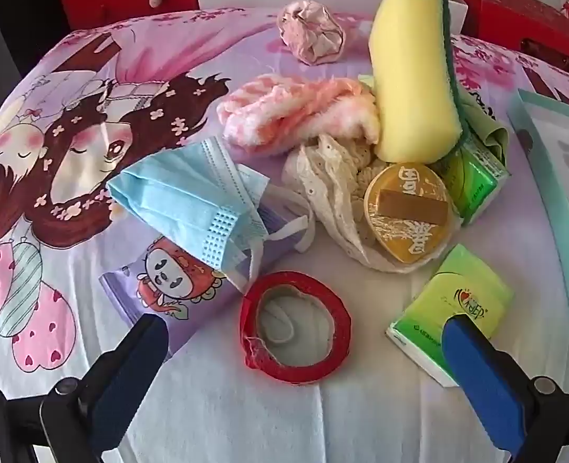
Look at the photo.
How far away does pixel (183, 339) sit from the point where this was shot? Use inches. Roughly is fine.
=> I'd say 6 inches.
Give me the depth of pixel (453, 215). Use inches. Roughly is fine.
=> About 7 inches.
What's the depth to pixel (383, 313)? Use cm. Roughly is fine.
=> 16 centimeters or so.
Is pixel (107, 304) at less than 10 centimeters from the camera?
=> No.
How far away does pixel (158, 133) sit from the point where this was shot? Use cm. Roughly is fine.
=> Looks like 24 centimeters.
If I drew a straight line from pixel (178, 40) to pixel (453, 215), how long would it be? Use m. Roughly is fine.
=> Close to 0.35 meters.
